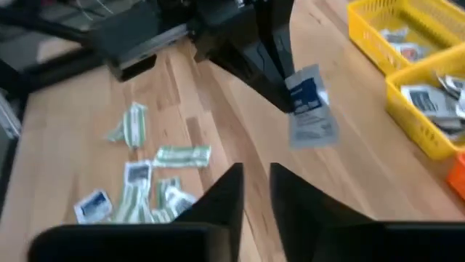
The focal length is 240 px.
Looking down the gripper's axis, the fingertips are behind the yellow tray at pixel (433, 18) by 11.4 in.
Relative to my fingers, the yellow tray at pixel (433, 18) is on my right.
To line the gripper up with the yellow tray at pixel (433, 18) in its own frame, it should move 11.1 in right and 3.5 in up.
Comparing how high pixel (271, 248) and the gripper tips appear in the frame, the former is lower.
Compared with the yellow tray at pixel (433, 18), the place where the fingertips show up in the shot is lower.
